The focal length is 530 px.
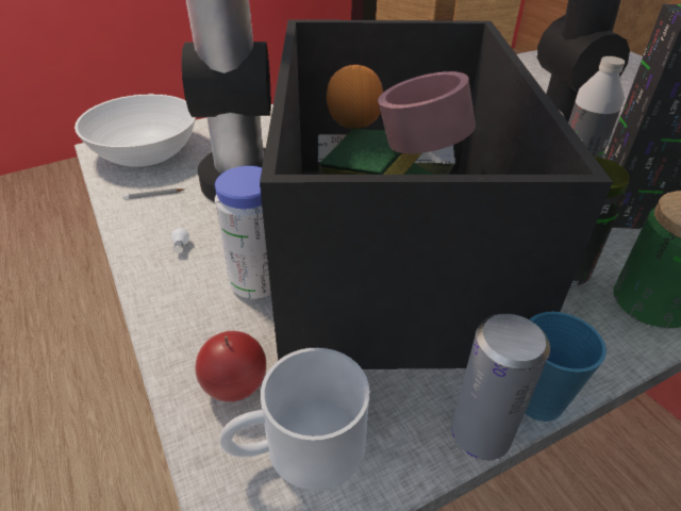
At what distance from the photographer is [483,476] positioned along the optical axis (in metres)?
0.458

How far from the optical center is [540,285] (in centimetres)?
45.9

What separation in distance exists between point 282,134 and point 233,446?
0.264 m

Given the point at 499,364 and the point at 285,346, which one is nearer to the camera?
the point at 499,364

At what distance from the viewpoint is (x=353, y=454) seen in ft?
1.394

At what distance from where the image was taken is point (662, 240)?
1.709ft

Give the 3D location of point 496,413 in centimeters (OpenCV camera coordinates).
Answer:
(12.0, 12.2, 40.8)

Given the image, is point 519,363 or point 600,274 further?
point 600,274

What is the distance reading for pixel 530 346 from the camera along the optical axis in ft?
1.253

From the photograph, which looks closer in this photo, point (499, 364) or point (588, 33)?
point (499, 364)

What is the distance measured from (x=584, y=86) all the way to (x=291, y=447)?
0.666m

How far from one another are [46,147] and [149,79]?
1.935ft

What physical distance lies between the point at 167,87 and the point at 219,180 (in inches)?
95.08

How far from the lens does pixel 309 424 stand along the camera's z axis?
478 millimetres

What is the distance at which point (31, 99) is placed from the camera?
2.391m

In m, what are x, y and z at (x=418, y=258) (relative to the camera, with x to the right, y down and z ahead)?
(0.064, 0.002, 0.435)

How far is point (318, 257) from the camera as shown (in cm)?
43.3

